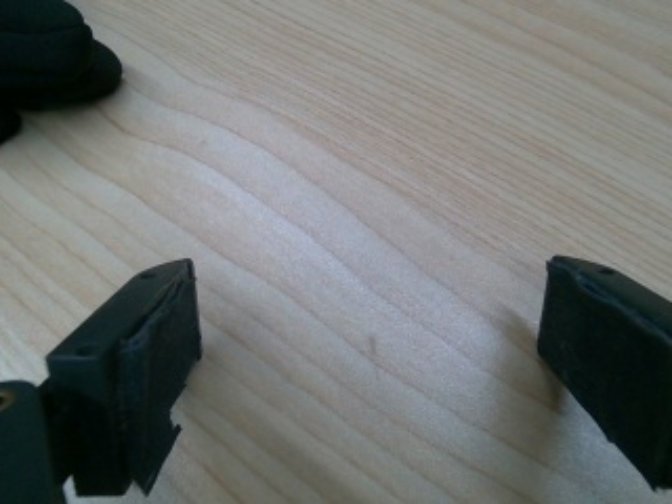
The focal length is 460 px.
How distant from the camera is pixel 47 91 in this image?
128 mm

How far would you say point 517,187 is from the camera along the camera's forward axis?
0.126 m

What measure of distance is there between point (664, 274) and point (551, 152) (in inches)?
1.73

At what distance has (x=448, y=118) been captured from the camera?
0.139 m

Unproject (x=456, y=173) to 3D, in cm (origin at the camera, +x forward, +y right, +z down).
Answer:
(12.9, 3.4, -2.2)

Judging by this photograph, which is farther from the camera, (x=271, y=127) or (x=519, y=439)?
(x=271, y=127)

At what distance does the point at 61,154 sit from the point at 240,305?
0.073 m

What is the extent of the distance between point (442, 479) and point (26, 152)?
0.455 feet

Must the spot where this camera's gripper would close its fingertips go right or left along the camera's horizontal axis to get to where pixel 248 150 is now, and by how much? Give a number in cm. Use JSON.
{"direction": "left", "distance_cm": 3.3}

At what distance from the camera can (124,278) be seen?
0.364 feet

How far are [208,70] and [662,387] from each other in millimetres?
144

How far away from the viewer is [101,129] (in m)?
0.135

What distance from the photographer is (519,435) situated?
0.095 metres

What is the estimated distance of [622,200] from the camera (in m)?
0.125

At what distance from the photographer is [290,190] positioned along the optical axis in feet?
0.409

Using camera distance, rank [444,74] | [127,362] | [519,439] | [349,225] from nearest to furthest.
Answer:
[127,362] → [519,439] → [349,225] → [444,74]

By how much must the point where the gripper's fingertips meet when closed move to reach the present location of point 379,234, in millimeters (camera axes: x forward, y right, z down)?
(6, 3, -11)

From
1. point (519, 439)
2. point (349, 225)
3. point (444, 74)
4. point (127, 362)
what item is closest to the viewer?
point (127, 362)

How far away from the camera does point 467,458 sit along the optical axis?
0.304 feet

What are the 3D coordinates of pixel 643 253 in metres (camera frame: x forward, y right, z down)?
(0.117, 0.079, 0.000)

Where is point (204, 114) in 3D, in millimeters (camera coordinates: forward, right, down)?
(138, -40, -42)

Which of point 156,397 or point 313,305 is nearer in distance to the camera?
point 156,397

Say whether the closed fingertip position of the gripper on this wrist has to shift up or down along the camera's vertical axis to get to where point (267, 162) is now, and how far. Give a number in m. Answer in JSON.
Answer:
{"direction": "up", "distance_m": 0.032}

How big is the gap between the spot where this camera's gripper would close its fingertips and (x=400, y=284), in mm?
8

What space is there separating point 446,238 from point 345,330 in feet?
0.119

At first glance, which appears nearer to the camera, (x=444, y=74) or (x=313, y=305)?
(x=313, y=305)

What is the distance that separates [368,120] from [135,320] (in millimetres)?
97
